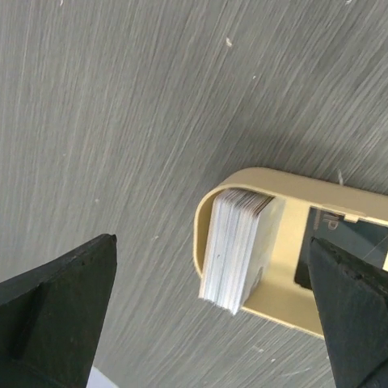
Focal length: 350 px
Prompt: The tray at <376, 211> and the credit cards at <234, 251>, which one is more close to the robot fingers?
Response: credit cards

